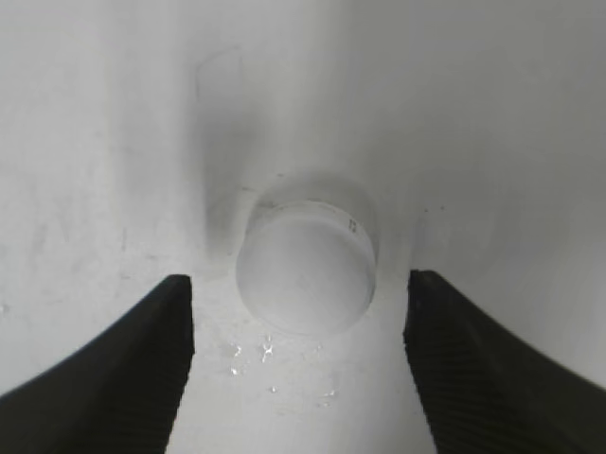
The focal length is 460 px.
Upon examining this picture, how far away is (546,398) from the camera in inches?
2.65

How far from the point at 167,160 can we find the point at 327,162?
0.140ft

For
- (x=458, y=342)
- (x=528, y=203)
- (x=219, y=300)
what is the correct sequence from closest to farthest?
(x=458, y=342) < (x=528, y=203) < (x=219, y=300)

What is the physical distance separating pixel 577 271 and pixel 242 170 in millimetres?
89

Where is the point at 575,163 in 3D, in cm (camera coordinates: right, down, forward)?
(6.3, -1.1, 11.0)

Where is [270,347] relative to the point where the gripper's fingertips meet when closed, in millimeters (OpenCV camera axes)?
(-9, 16, 19)

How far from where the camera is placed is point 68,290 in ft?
0.468

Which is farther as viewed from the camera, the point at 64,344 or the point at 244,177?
the point at 64,344

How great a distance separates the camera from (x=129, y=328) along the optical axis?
0.090 meters

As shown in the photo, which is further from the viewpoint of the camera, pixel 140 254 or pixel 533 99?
pixel 140 254

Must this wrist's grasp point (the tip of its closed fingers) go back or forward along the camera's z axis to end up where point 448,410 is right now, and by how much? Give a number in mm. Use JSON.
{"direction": "back", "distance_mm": 27}

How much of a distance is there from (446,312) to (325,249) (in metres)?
0.035

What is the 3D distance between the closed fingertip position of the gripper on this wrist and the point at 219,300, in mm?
29

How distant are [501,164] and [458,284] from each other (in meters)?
0.034

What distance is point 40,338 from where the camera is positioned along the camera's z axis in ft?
0.495

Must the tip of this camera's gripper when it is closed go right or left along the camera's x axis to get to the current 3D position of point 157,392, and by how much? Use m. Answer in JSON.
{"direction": "left", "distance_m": 0.029}

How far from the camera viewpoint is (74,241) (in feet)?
0.446

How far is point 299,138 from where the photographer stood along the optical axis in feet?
0.382

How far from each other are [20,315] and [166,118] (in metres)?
0.084

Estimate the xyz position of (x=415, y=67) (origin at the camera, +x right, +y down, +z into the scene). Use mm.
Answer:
(25, -33, 107)

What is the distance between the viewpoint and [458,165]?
0.373ft

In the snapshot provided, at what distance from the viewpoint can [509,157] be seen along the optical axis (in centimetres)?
11.2

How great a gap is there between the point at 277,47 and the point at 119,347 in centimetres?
7.3

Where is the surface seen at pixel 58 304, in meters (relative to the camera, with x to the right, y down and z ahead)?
(-0.076, 0.029, 0.145)

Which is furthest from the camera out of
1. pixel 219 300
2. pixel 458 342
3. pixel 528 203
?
pixel 219 300

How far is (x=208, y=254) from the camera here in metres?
0.132
